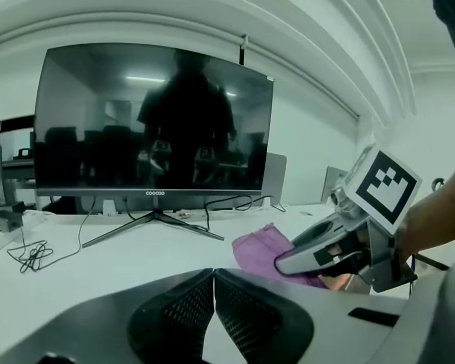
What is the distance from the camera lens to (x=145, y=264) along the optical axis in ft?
0.742

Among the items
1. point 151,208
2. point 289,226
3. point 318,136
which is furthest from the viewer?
point 318,136

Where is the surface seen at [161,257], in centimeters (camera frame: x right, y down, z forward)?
(-12.8, 14.7, 25.5)

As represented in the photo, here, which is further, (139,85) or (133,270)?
(139,85)

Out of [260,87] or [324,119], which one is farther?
[324,119]

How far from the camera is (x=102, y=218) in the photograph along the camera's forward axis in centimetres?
35.8

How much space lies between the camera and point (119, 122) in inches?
10.43

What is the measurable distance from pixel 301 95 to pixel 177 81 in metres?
1.108

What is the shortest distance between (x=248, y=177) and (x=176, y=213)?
0.872 feet

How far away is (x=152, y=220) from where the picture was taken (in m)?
0.406

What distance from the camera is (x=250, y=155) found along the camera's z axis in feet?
1.381

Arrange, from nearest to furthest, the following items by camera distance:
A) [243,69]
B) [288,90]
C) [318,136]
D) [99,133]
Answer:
[99,133]
[243,69]
[288,90]
[318,136]

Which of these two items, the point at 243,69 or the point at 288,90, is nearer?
the point at 243,69

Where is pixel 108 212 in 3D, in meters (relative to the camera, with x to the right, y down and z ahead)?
(-0.367, 0.089, 0.378)

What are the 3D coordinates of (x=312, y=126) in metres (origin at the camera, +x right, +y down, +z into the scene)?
(0.698, -0.460, 1.148)

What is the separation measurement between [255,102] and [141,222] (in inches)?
17.87

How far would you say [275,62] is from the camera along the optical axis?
0.910 meters

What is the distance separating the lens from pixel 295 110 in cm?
104.2

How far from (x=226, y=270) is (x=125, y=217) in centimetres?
43.2

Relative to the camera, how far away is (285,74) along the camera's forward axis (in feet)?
3.154

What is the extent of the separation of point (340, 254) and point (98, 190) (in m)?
0.437

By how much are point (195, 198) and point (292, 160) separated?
849 millimetres

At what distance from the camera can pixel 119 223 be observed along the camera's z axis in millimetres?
353
